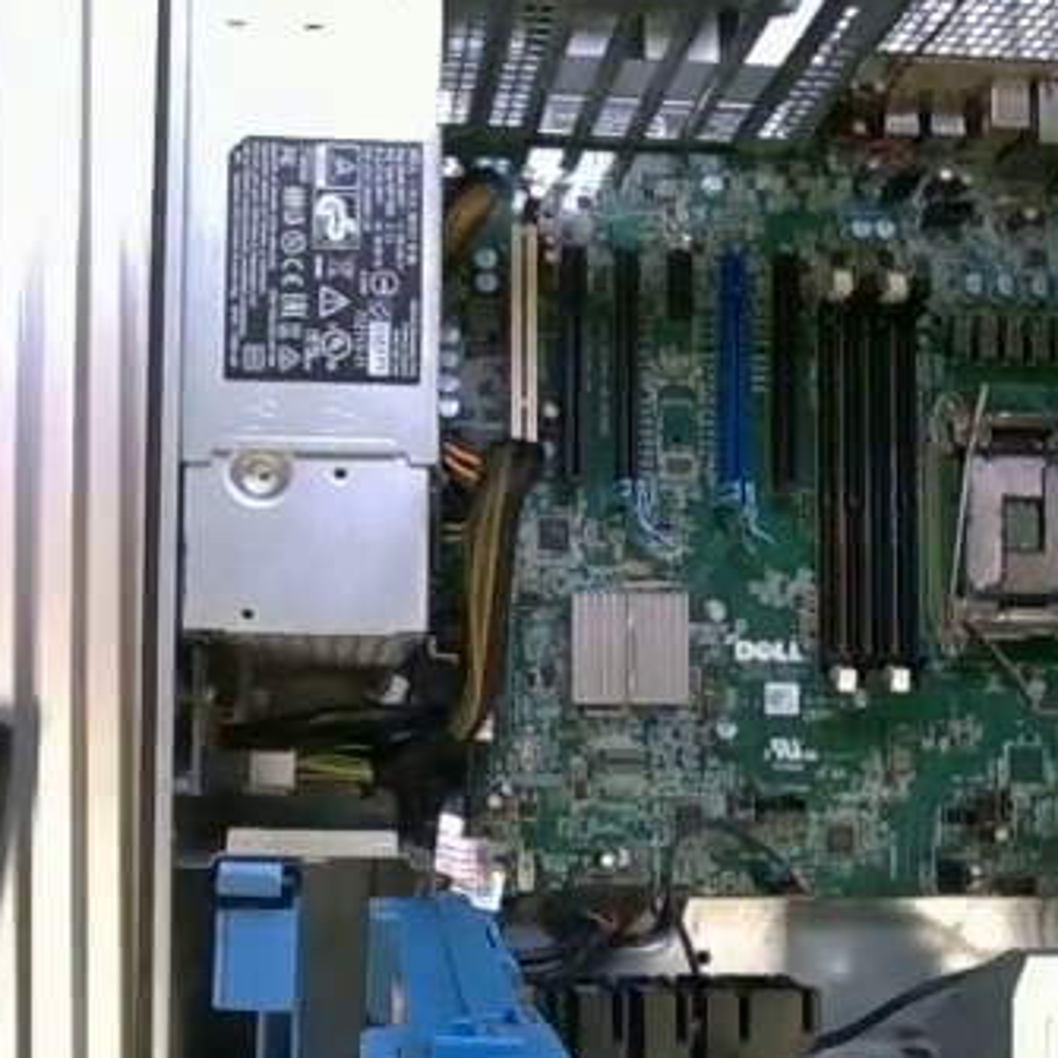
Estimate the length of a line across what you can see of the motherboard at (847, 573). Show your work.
Real size ≈ 29.2 cm
Opposite edges: (847, 143), (847, 895)
Size in pixels = 895 − 143 = 752 px
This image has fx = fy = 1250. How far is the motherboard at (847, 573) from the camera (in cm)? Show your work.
Depth = focal length × real size ÷ size in pixels = 1250 × 29.2 ÷ 752 = 48.5 cm
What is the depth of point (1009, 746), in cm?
47.8
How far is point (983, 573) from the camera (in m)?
0.477
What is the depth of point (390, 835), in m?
0.327
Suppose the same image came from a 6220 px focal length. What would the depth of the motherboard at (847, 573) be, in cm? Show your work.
Depth = focal length × real size ÷ size in pixels = 6220 × 29.2 ÷ 752 = 241.5 cm
